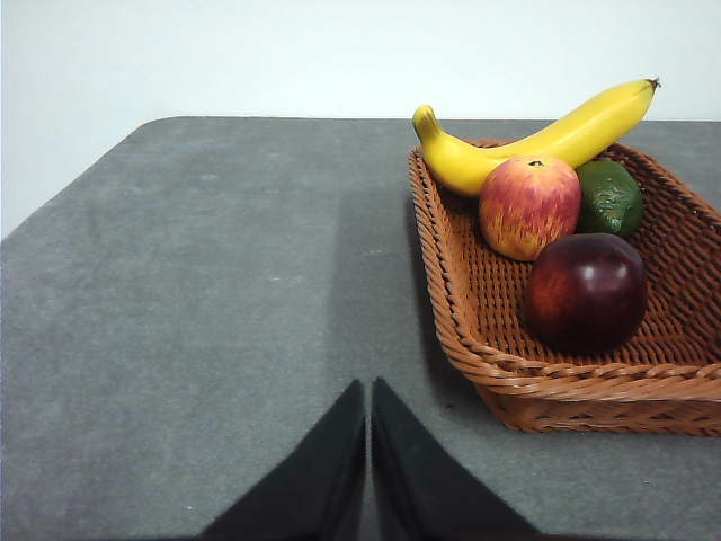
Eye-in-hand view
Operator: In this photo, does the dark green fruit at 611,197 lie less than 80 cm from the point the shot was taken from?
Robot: Yes.
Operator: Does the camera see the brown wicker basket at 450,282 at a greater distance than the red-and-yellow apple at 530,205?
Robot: No.
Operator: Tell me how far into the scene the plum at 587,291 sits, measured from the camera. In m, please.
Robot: 0.268 m.
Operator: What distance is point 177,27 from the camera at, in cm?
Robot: 63.4 cm.
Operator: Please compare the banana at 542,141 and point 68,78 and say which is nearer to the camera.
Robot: The banana at 542,141.
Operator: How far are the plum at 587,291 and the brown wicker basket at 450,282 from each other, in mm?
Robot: 73 mm.
